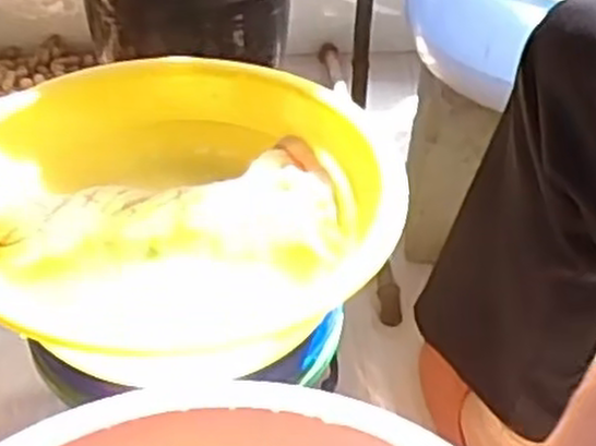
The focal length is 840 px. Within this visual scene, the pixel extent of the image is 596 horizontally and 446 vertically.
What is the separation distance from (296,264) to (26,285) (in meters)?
0.21

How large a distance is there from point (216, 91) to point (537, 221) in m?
0.34

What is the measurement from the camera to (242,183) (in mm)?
735

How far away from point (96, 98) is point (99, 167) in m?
0.06

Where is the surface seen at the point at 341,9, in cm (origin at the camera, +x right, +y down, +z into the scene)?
(7.7, -37.9, 150.1)

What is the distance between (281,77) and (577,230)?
0.32 metres

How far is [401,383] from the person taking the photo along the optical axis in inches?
37.78

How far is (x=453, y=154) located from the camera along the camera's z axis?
0.93m

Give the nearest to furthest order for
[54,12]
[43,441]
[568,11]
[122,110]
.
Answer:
[43,441] → [568,11] → [122,110] → [54,12]

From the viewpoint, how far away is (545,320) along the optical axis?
61.5 cm

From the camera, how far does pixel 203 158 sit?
0.80 meters

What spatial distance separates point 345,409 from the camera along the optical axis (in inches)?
17.52

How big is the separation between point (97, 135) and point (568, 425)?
57.8cm

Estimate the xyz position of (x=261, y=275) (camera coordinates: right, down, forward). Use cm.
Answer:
(-3.0, 4.3, 68.4)

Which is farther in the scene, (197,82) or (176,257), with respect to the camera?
(197,82)

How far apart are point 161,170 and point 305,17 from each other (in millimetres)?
770

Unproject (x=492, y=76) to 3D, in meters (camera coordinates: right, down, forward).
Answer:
(0.195, -0.146, 0.842)

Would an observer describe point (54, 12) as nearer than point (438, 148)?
No

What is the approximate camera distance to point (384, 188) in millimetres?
611

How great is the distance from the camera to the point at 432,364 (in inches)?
31.71

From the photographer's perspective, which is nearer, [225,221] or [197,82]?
[225,221]

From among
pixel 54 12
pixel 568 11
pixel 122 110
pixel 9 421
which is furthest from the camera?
pixel 54 12

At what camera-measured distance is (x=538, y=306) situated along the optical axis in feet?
1.99
